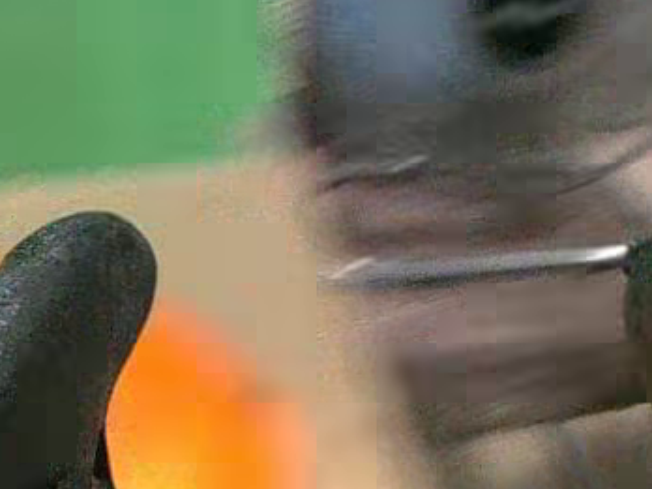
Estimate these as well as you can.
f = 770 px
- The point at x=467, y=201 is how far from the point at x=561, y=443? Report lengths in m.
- Roughly 0.364 meters.
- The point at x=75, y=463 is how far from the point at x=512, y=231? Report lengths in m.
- Roughly 0.805 meters.
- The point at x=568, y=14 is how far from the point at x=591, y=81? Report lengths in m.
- Roughly 0.093 meters.
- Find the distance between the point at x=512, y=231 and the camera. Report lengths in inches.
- It's 33.4 inches away.
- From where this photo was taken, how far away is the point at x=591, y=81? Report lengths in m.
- Looks like 0.846 meters.
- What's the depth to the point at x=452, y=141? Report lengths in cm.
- Approximately 83.7 centimeters.
